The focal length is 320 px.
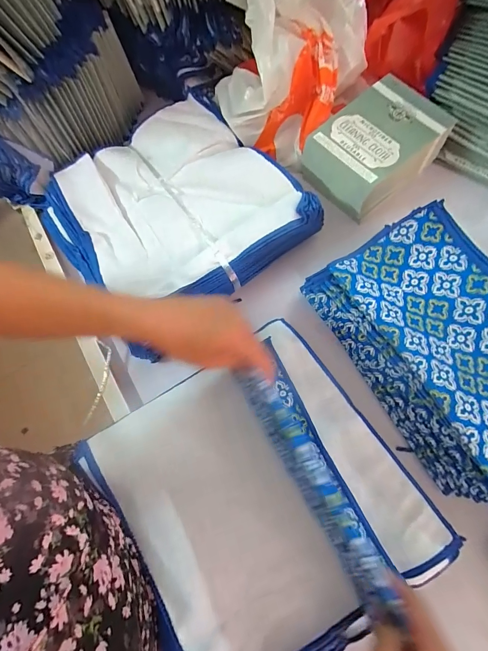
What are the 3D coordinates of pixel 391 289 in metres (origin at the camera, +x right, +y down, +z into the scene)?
(0.168, -0.041, 0.367)

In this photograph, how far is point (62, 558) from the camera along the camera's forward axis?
208 millimetres

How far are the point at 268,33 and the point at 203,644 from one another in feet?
2.186

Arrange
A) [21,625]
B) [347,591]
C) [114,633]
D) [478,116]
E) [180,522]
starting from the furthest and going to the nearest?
[478,116] → [180,522] → [347,591] → [114,633] → [21,625]

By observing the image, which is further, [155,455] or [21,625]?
[155,455]

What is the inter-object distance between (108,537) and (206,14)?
0.620 metres

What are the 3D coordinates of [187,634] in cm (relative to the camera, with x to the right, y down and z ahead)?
(-5.5, 30.3, 31.7)

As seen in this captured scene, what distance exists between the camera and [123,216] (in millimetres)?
462

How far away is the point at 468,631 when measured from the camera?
0.324 m

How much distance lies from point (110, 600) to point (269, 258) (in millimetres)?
364

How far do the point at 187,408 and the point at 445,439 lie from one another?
0.286 metres

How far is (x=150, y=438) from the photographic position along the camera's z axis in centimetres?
39.3

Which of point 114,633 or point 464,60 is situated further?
point 464,60

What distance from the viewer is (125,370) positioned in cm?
45.7

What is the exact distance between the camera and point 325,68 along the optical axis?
41.9 cm

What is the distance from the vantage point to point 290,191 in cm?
43.5

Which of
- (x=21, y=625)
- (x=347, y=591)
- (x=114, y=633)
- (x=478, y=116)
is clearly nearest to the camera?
(x=21, y=625)

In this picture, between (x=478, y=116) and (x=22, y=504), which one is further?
(x=478, y=116)

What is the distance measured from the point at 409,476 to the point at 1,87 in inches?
25.99

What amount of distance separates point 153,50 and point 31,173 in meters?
0.272

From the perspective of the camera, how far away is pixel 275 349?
39.5 cm

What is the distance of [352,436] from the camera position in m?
0.359

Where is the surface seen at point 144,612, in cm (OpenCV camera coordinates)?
(-9.9, 28.5, 32.2)
